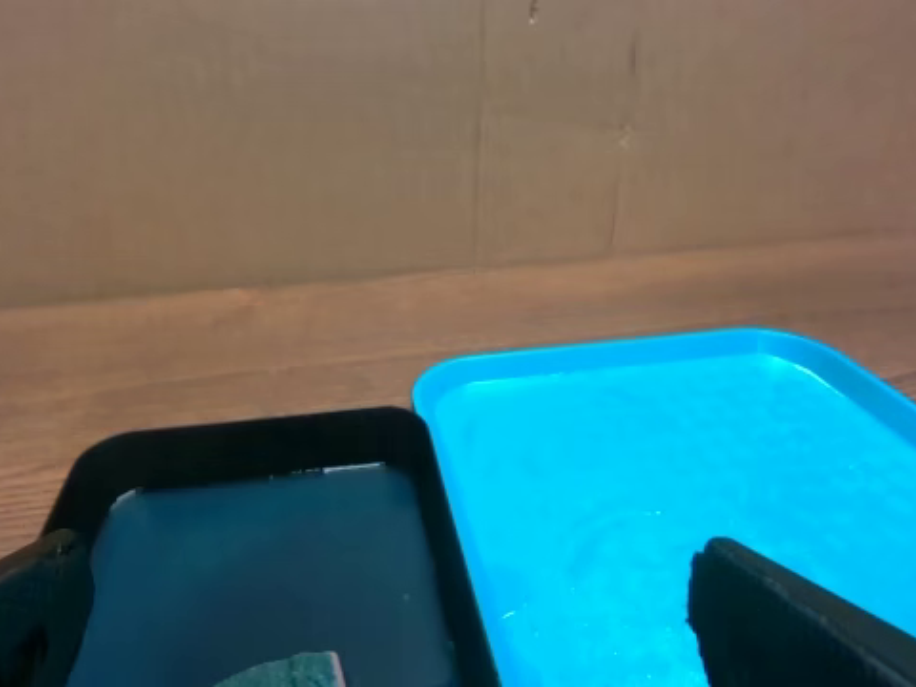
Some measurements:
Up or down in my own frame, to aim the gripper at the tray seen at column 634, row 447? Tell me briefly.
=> Move down.
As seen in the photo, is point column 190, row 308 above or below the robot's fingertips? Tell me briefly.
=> Point column 190, row 308 appears above the robot's fingertips in the photo.
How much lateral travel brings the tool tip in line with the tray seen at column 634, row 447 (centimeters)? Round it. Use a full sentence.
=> The lateral offset of the tray seen at column 634, row 447 from the gripper fingertips is 15 centimeters right.
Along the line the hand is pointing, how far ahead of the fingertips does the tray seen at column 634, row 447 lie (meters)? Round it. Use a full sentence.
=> Projected onto the approach axis, the distance from the fingertips to the tray seen at column 634, row 447 comes to 0.24 meters.
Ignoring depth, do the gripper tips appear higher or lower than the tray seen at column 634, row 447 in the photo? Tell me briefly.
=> In the photo, the gripper tips appear lower than the tray seen at column 634, row 447.
